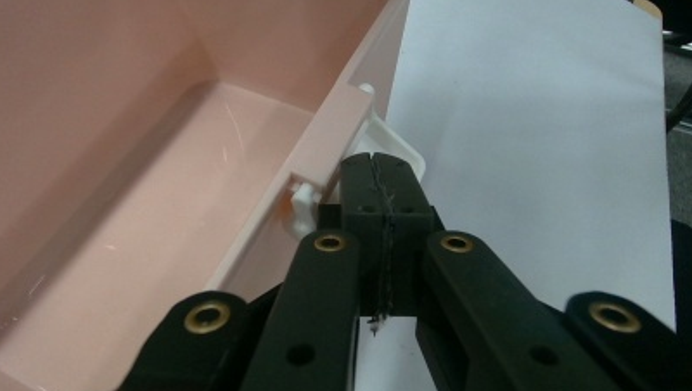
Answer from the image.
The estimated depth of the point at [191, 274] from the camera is 20.4 cm.
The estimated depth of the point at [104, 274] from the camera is 20.2 cm.
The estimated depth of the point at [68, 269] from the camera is 20.3 cm.
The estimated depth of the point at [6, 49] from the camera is 16.5 cm.
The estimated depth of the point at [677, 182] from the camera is 94.6 cm.
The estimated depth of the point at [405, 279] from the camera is 8.3 cm.
